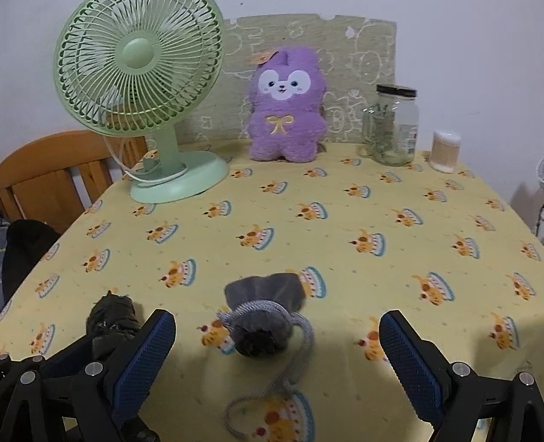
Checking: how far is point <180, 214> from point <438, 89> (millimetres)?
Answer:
562 mm
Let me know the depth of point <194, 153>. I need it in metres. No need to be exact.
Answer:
It's roughly 0.47 m from the lens.
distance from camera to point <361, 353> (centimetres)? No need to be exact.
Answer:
Estimated at 16 cm.
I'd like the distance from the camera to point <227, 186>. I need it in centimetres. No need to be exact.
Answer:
39 cm from the camera.
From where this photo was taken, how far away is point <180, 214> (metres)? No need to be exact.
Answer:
I'd estimate 0.33 m.
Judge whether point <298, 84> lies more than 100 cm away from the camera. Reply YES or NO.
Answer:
NO
